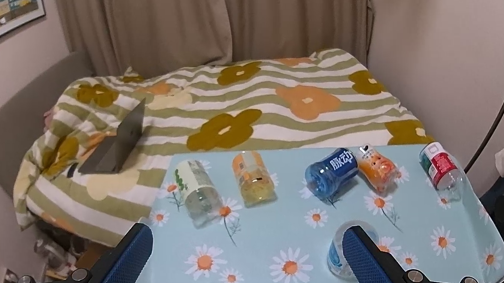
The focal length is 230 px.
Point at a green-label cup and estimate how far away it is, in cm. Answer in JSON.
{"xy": [197, 190], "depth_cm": 37.1}
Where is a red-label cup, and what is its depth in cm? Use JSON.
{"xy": [441, 169], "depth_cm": 34.8}
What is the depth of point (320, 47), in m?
1.495
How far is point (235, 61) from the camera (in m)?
1.469
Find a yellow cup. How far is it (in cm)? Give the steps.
Position in the image: (252, 177)
Edges: (244, 152), (262, 204)
Apparent span = √((262 − 244)² + (204 − 152)²) = 55 px
Real span ≈ 10.0 cm
Distance from the camera = focal length × real span ÷ apparent span = 230 × 10.0 ÷ 55 = 41.8 cm
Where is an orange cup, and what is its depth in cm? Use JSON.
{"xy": [378, 167], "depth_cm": 37.2}
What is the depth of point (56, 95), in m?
1.065
